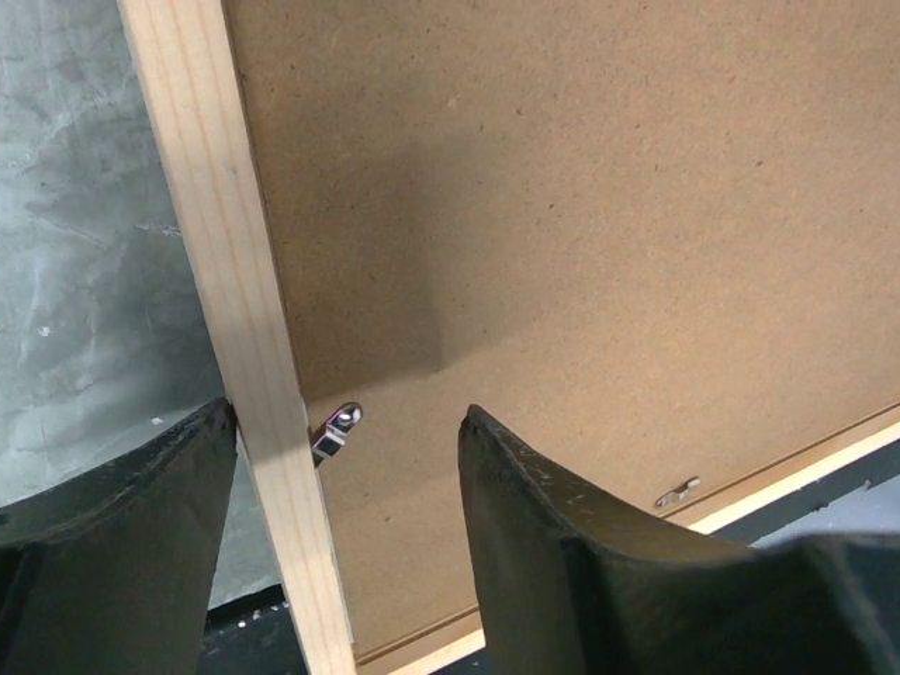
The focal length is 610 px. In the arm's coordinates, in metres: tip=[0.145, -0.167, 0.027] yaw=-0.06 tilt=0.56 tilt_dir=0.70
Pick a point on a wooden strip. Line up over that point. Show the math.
Wooden strip: pixel (177, 34)
Where the gripper would land: (332, 391)
Error right in the image ≈ -0.029 m
Error up in the image ≈ 0.083 m
Image right, in the arm's axes = (cos(yaw), sin(yaw)) = (cos(-0.06), sin(-0.06)) = (0.998, -0.060)
Image up, in the arm's axes = (-sin(yaw), cos(yaw)) = (0.060, 0.998)
Move = error right * image right + error up * image up = -0.029 * (0.998, -0.060) + 0.083 * (0.060, 0.998) = (-0.024, 0.085) m
New position = tip + move = (0.145, -0.167) + (-0.024, 0.085) = (0.121, -0.082) m
Length of the move = sqrt((-0.024)^2 + 0.085^2) = 0.088 m
Lined up already (within 0.02 m)? 0.088 >= 0.02, so no
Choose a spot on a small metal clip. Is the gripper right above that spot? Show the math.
Small metal clip: pixel (342, 421)
Where the gripper would land: (332, 391)
Error right in the image ≈ 0.003 m
Error up in the image ≈ -0.010 m
Image right, in the arm's axes = (cos(yaw), sin(yaw)) = (cos(-0.06), sin(-0.06)) = (0.998, -0.060)
Image up, in the arm's axes = (-sin(yaw), cos(yaw)) = (0.060, 0.998)
Move = error right * image right + error up * image up = 0.003 * (0.998, -0.060) + (-0.010) * (0.060, 0.998) = (0.002, -0.010) m
New position = tip + move = (0.145, -0.167) + (0.002, -0.010) = (0.147, -0.177) m
Length of the move = sqrt(0.002^2 + (-0.010)^2) = 0.010 m
Lined up (within 0.02 m)? 0.010 < 0.02, so yes
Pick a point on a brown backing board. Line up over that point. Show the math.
Brown backing board: pixel (616, 211)
Where the gripper would land: (332, 391)
Error right in the image ≈ 0.082 m
Error up in the image ≈ 0.040 m
Image right, in the arm's axes = (cos(yaw), sin(yaw)) = (cos(-0.06), sin(-0.06)) = (0.998, -0.060)
Image up, in the arm's axes = (-sin(yaw), cos(yaw)) = (0.060, 0.998)
Move = error right * image right + error up * image up = 0.082 * (0.998, -0.060) + 0.040 * (0.060, 0.998) = (0.084, 0.035) m
New position = tip + move = (0.145, -0.167) + (0.084, 0.035) = (0.229, -0.132) m
Length of the move = sqrt(0.084^2 + 0.035^2) = 0.091 m
Lined up already (within 0.02 m)? 0.091 >= 0.02, so no
